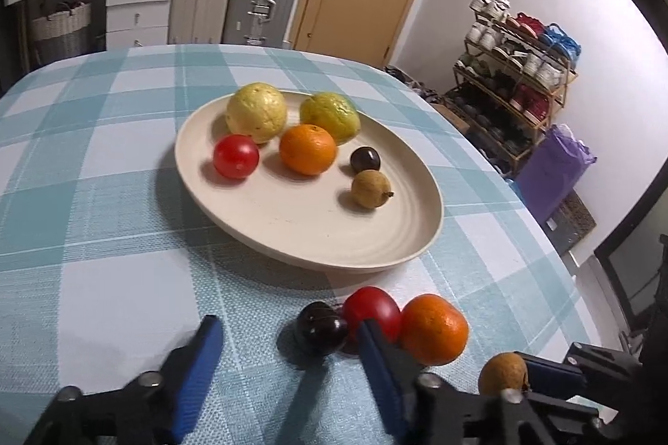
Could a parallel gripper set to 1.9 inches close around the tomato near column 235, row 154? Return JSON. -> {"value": true}
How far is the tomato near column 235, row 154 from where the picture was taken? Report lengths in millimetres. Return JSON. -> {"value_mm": 174}
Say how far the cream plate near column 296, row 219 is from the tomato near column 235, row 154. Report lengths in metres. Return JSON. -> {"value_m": 0.06}
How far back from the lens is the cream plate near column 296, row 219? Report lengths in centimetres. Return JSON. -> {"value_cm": 18}
